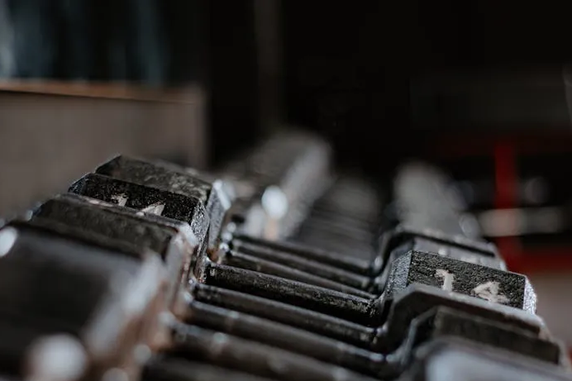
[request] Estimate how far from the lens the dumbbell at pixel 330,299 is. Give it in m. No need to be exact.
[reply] 0.77
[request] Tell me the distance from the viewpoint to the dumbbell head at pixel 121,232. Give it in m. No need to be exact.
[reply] 0.68
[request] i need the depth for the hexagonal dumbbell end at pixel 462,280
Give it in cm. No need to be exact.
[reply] 75
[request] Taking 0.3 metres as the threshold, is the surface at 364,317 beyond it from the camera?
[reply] Yep.
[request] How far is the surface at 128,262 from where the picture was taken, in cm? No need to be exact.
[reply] 62
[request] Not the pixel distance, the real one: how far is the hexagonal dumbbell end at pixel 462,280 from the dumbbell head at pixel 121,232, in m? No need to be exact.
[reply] 0.21
